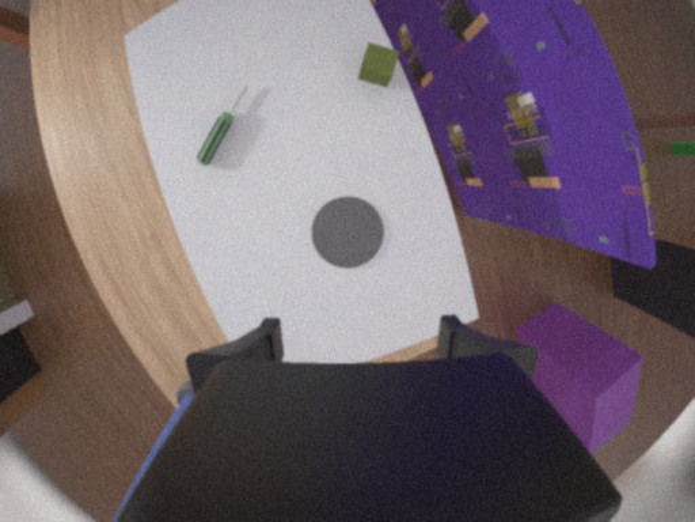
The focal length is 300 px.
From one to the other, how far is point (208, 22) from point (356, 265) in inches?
17.22

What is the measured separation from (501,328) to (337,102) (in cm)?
122.5

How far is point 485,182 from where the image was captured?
0.805 metres

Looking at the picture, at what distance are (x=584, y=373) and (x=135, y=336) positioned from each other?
1297 mm

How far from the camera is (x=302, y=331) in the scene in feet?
1.421

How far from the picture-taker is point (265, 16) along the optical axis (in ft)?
1.048

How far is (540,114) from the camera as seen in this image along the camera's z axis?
1.416 feet

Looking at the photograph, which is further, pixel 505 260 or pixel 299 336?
pixel 505 260

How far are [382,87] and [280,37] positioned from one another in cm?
16.4

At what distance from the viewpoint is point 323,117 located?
0.363m

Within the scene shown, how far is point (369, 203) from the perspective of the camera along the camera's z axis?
1.290 feet

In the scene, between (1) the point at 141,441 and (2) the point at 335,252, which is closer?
(2) the point at 335,252

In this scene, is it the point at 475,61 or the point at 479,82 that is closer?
the point at 475,61

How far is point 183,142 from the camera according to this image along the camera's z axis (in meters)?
0.359

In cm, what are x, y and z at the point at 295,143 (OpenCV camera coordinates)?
(-6.9, -15.5, 37.0)

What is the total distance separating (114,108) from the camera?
336mm

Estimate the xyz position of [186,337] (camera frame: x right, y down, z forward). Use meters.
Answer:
(-0.265, 0.126, 0.433)
